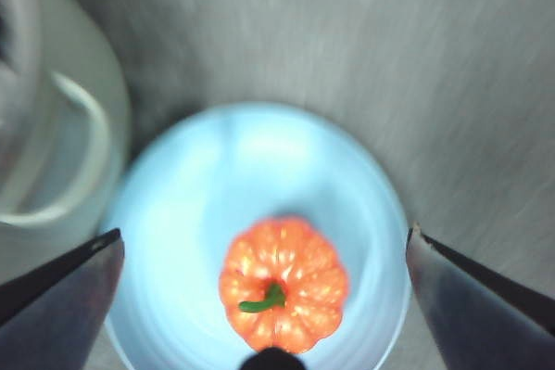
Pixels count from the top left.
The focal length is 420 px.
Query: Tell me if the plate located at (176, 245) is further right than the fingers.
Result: no
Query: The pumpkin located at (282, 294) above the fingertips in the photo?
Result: No.
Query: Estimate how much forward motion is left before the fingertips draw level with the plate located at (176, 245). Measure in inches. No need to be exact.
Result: 5 in or so.
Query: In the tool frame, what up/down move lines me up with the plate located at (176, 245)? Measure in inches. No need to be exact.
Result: Move 4 in down.
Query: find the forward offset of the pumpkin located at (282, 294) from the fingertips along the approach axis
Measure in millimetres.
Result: Around 67 mm forward.
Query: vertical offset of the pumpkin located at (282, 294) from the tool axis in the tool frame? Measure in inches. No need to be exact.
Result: It's 3 in down.
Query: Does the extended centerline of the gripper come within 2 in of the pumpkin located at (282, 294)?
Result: no
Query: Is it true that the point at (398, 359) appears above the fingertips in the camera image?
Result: No.
